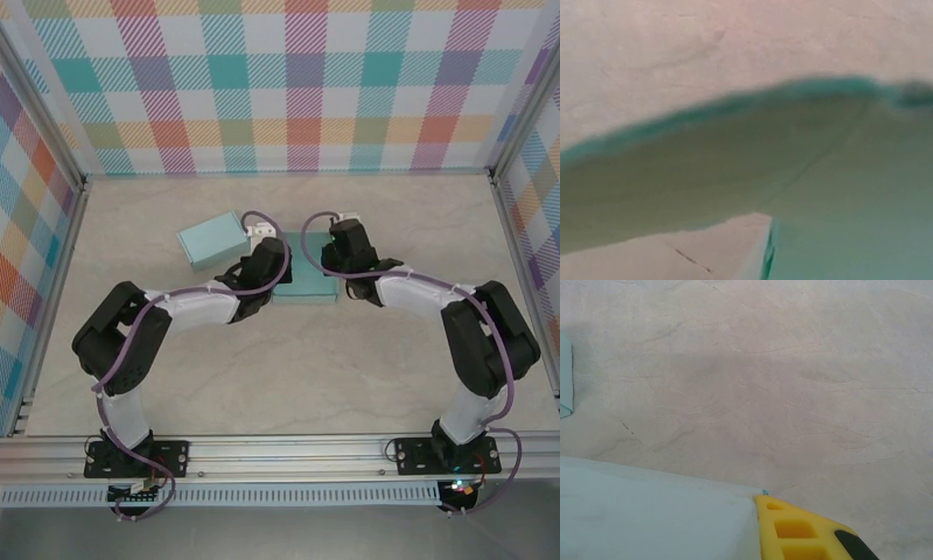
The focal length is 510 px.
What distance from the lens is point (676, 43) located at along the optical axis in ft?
0.92

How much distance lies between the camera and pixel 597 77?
255mm

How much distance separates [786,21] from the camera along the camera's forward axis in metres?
0.31

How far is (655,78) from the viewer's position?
0.26 m

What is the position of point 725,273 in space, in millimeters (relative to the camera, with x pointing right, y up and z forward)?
(-8, -55, 205)

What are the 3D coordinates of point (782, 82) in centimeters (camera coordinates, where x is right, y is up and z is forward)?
(1.9, 3.0, 27.7)

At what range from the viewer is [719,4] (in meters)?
0.31

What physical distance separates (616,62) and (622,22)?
0.101ft

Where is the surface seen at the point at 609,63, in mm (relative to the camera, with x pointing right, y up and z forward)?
(-70, 39, 262)

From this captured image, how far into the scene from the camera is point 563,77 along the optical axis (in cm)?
25.1

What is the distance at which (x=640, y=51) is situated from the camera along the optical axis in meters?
0.27

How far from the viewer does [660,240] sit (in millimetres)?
207

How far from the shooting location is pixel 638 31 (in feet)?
0.92
